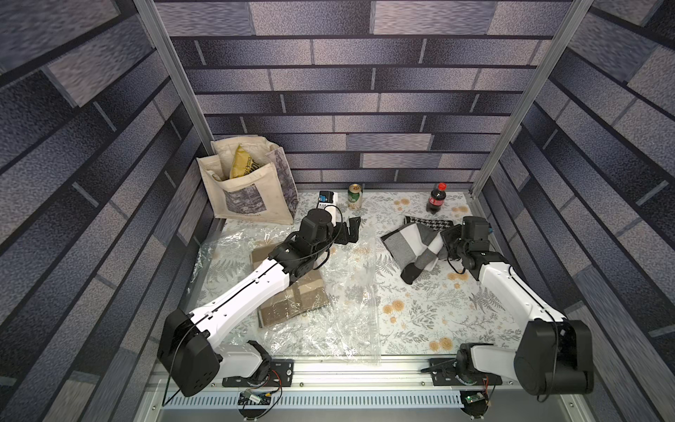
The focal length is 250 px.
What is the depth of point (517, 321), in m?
0.493
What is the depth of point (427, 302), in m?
0.893
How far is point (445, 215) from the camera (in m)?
1.155
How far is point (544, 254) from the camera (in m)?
0.845
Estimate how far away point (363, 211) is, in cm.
115.9
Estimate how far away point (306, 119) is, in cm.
99.5
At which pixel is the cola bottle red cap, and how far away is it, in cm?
(437, 197), 106.8 cm
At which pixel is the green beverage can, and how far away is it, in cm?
(355, 191), 108.6 cm
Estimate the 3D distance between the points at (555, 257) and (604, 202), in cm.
22.5
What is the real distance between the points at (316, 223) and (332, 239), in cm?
11.5
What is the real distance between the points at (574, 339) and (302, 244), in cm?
51.7
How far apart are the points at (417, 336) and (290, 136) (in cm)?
87.8
